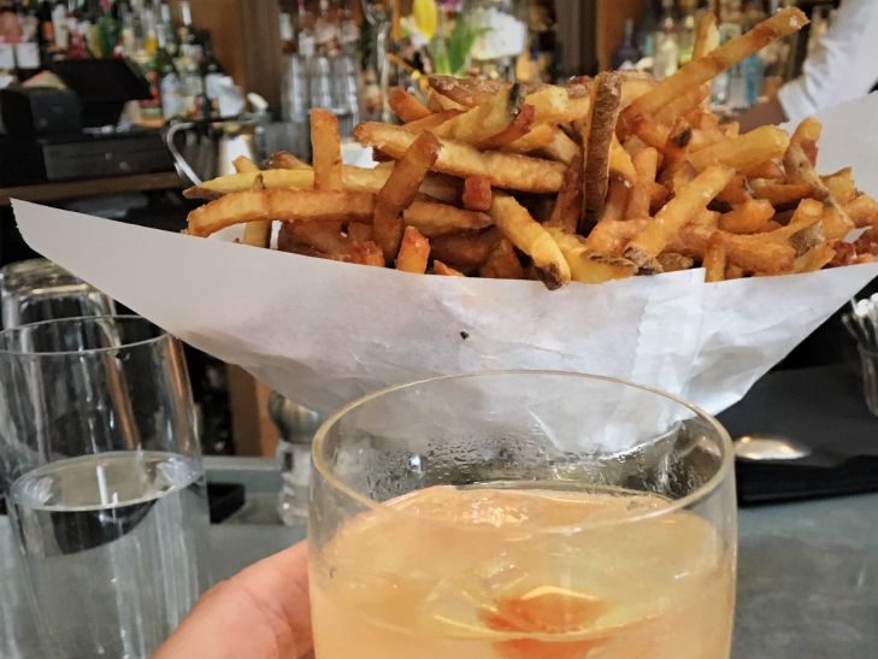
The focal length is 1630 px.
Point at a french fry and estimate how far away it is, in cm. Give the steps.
Pixel: (471, 160)
Endpoints: (353, 131), (560, 182)
Size in pixels = sqrt((560 - 353)**2 + (182 - 131)**2) = 213 px
True size ~ 7.1 cm
Depth = focal length * true size / size in pixels = 1630 * 7.1 / 213 = 54.3 cm
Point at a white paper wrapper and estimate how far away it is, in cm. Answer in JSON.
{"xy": [484, 317], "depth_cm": 52.8}
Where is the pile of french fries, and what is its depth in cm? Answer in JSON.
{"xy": [566, 182], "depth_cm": 55.6}
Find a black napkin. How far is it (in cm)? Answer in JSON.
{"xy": [824, 433], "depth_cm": 89.5}
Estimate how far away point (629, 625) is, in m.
0.426
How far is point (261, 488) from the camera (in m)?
0.882
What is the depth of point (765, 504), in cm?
84.6
